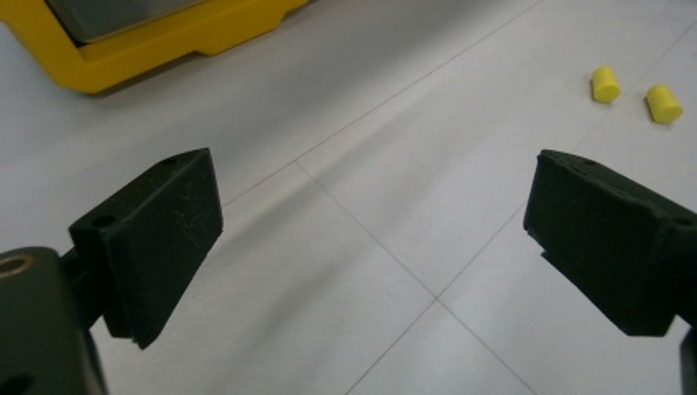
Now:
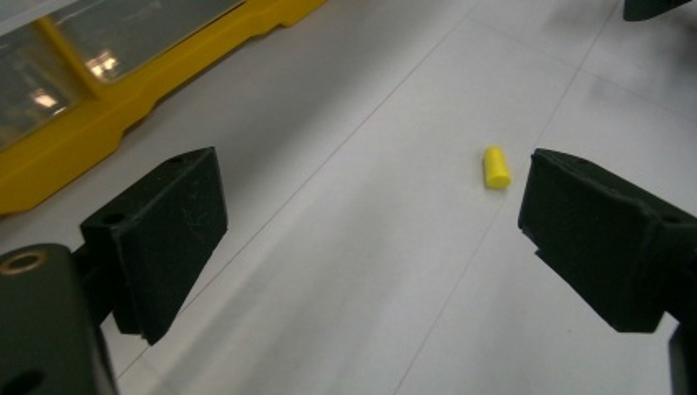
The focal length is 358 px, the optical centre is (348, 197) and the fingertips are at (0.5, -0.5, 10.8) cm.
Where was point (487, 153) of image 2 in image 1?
[596, 73]
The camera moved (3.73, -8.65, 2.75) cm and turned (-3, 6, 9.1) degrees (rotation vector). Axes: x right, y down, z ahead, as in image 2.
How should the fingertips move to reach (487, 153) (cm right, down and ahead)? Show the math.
Same point in image 1: (596, 73)
Lens distortion: small
Corrected for the turn = (596, 73) rotated by (3, -6, -9.1) degrees = (526, 26)
Shift in y = 26 - 153 = -127 px
Pixels from centre = 26 - 197 = -171 px
Depth = (focal length * move down - pixels from centre * move ahead) / shift = (358 * (-8.65) - (-171) * 2.75) / (-127) = (-3096.7 - (-470.25)) / (-127) = -2626.45 / (-127) = 20.7 cm
Right of the camera = (x - centre x) * depth / focal length = (487 - 348) * 20.7 / 358 = 8.0 cm
Down from the camera = (y - centre y) * depth / focal length = (153 - 197) * 20.7 / 358 = -2.5 cm
Offset = (right, down, depth) - fingertips = (8.0, -2.5, 20.7) - (0.5, -0.5, 10.8) = (7.5, -2.0, 9.9) cm
Is that point where the fingertips would close? no
